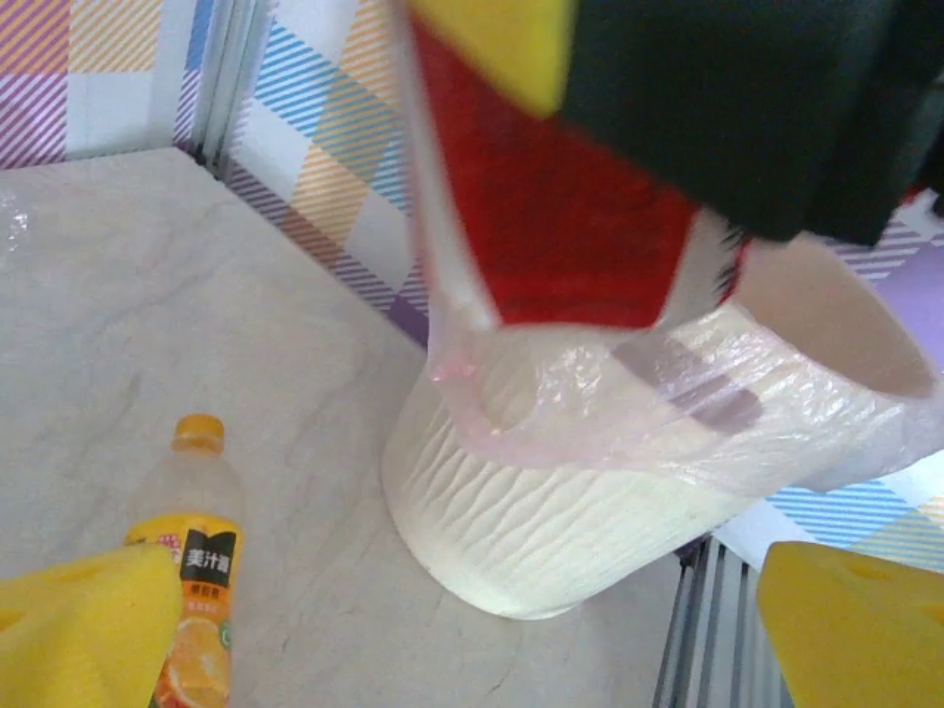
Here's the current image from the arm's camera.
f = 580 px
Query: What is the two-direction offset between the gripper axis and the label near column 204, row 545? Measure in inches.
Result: 5.5 inches left / 6.1 inches down.
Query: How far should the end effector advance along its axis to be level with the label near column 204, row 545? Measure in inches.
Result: 6.5 inches.
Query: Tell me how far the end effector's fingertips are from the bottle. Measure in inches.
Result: 10.9 inches.
